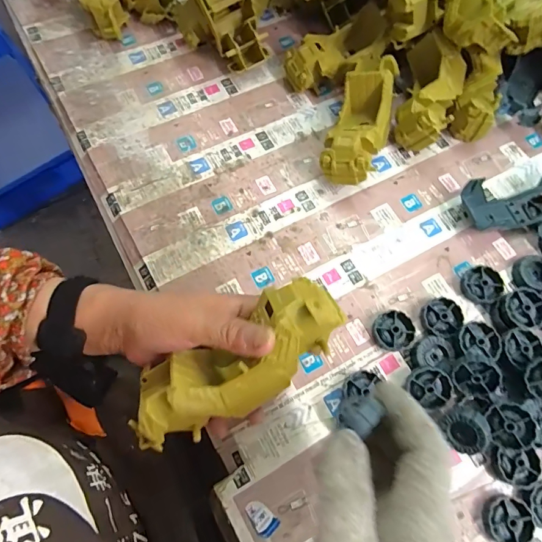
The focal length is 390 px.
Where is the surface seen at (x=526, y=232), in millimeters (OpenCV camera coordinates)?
(283, -43, 429)

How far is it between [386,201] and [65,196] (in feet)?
3.69

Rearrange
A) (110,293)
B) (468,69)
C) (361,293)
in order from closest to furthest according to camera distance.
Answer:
(110,293), (361,293), (468,69)

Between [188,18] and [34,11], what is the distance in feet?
0.79

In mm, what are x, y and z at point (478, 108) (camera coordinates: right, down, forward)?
(229, -179, 428)

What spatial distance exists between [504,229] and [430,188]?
8.9cm

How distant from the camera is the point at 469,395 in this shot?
35.4 cm

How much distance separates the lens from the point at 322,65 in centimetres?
46.0

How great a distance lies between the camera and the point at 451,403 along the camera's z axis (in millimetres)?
362

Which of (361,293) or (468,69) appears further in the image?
(468,69)

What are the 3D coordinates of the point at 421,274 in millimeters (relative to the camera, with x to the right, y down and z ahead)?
(158, 3, 408)

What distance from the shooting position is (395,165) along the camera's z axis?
1.511 feet

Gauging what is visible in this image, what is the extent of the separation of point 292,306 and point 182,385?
0.09m

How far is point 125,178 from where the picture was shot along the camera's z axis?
1.456 feet

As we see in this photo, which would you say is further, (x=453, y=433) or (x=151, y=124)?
(x=151, y=124)

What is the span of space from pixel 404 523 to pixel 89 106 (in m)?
0.53

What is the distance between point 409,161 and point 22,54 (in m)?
1.59

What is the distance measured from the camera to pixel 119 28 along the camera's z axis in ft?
1.66

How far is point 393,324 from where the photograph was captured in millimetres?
377

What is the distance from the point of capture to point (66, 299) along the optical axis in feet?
1.02

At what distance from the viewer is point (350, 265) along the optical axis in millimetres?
410

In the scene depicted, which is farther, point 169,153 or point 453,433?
point 169,153

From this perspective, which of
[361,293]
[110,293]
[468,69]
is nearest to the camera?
[110,293]
